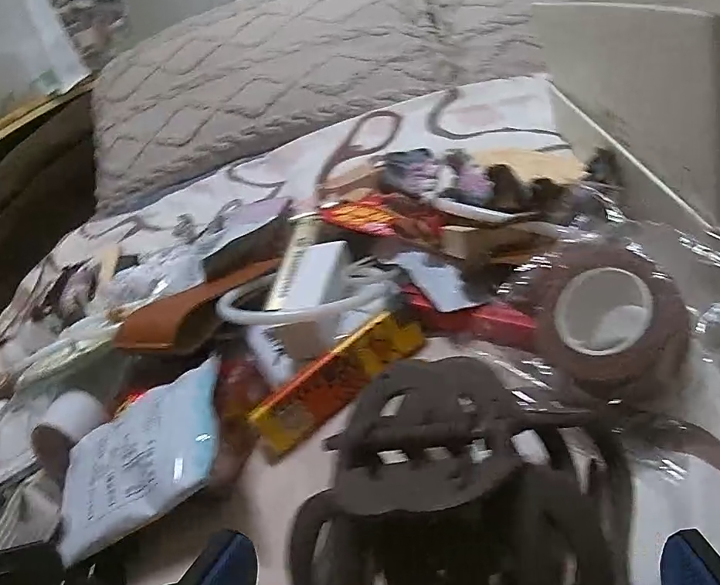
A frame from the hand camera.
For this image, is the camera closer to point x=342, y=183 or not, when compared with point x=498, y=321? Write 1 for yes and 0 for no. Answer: 0
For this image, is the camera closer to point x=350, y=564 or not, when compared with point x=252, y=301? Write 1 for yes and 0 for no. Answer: 1
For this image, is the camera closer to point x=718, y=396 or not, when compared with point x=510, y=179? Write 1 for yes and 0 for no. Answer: 1
